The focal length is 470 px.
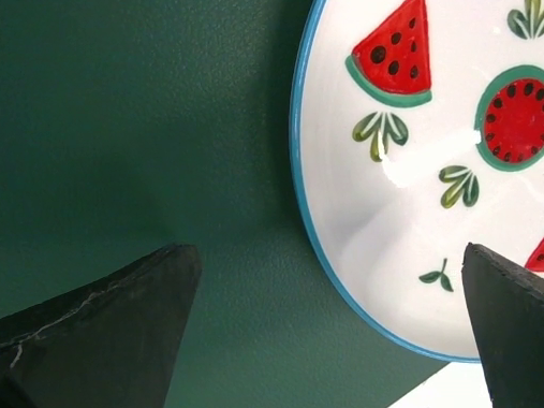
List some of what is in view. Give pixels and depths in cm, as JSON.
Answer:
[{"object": "plate", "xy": [376, 223], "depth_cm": 17.3}, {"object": "mat", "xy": [84, 93], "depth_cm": 15.0}]

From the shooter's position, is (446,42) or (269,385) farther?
(269,385)

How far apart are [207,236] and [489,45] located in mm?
125

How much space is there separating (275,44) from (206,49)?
2.3cm

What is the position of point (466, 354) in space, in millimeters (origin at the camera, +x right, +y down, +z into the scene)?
(82, 63, 188)

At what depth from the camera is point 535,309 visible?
0.294ft

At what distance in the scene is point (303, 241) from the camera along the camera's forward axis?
0.18 metres

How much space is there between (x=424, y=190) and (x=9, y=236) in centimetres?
14.4

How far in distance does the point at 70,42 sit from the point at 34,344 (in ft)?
0.33

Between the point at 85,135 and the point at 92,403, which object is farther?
the point at 85,135

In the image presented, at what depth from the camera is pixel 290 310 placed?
190mm

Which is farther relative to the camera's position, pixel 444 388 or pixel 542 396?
pixel 444 388

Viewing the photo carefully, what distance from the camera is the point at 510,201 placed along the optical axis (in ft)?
0.60

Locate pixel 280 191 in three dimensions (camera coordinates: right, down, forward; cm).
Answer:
(0.4, -0.5, 17.3)

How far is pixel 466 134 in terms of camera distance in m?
0.17

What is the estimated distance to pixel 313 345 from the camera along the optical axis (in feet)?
0.65

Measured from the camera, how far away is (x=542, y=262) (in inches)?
7.75

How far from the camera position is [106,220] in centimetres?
16.4
